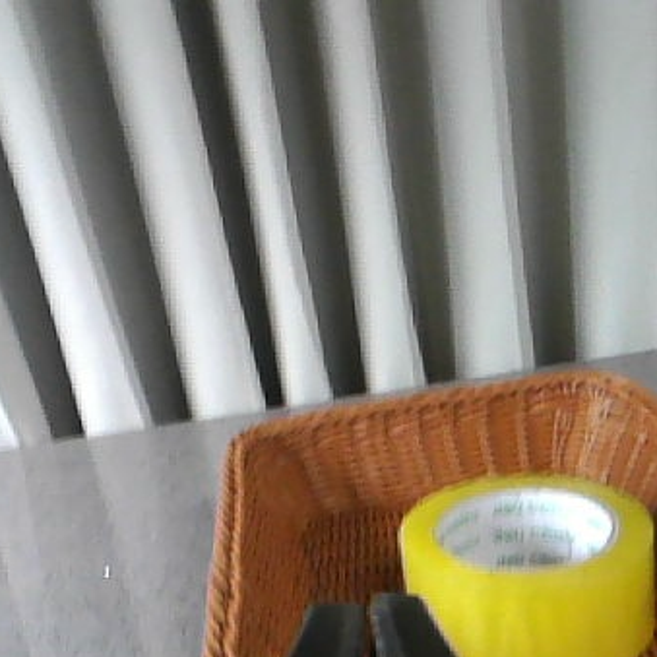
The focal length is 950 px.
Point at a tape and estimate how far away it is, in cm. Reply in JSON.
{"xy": [512, 590], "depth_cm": 38.0}
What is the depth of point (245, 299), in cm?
77.4
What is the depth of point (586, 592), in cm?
37.8
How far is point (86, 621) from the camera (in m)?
0.51
